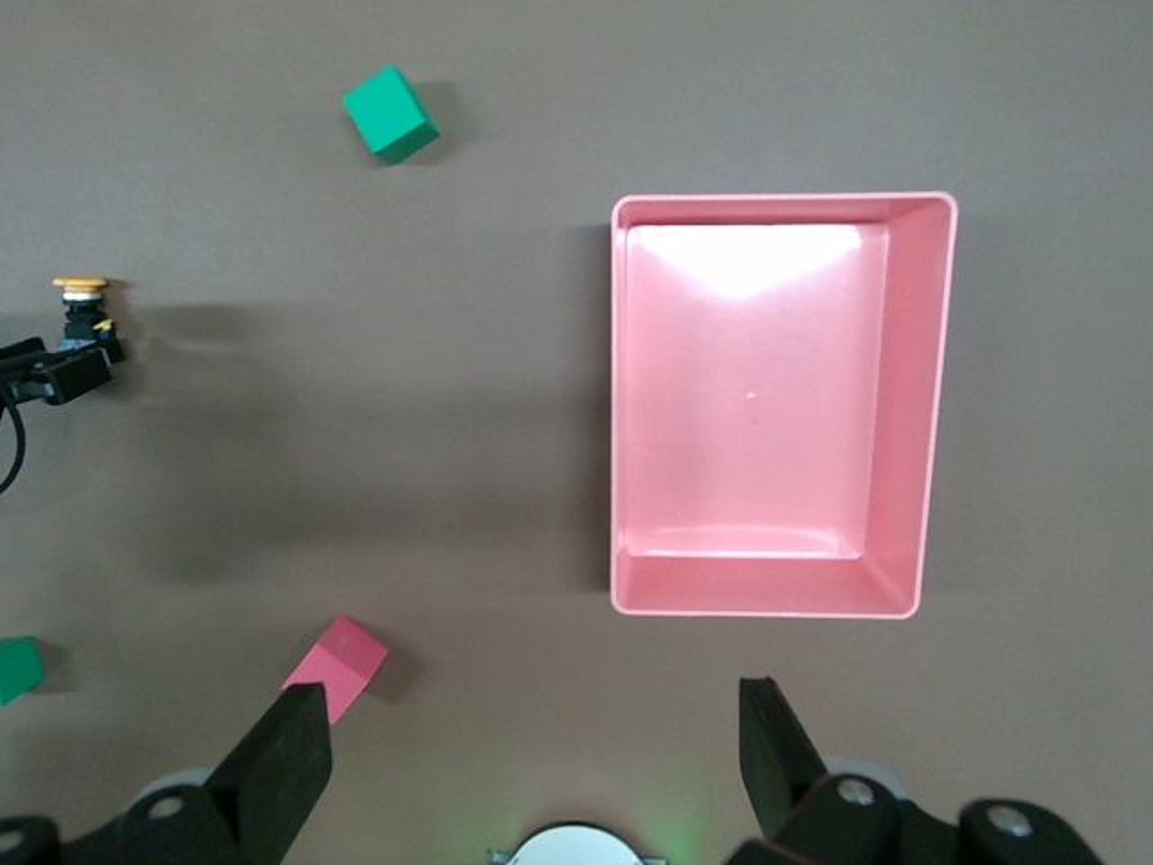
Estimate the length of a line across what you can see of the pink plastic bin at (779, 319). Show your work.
Real span ≈ 26.0 cm
Edge pixels: (614, 403), (938, 405)
Span in the image = √((938 − 614)² + (405 − 403)²) = 324 px
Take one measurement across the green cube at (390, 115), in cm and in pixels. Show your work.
Real span ≈ 5.1 cm
Edge pixels: (362, 134), (417, 99)
Span in the image = √((417 − 362)² + (134 − 99)²) = 65 px
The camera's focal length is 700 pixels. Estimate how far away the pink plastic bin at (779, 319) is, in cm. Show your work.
Distance from the camera = focal length × real span / span in the image = 700 × 26.0 / 324 = 56.2 cm
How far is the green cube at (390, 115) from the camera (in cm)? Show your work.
Distance from the camera = focal length × real span / span in the image = 700 × 5.1 / 65 = 54.9 cm
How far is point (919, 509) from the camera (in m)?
0.537
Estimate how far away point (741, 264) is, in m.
0.593
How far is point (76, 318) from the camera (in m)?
0.611
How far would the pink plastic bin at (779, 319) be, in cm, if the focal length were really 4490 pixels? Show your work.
Distance from the camera = focal length × real span / span in the image = 4490 × 26.0 / 324 = 360.3 cm
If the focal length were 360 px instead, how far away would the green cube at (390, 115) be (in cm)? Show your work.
Distance from the camera = focal length × real span / span in the image = 360 × 5.1 / 65 = 28.2 cm
